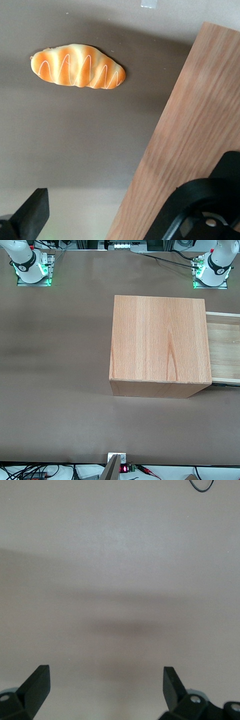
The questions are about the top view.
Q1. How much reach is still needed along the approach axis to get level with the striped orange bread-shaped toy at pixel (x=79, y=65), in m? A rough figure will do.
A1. The approach depth from the fingertips to the striped orange bread-shaped toy at pixel (x=79, y=65) is about 0.15 metres.

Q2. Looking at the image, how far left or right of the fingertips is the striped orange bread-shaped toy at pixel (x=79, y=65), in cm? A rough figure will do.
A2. I need to move sideways to line up with the striped orange bread-shaped toy at pixel (x=79, y=65), and the move is 5 centimetres left.

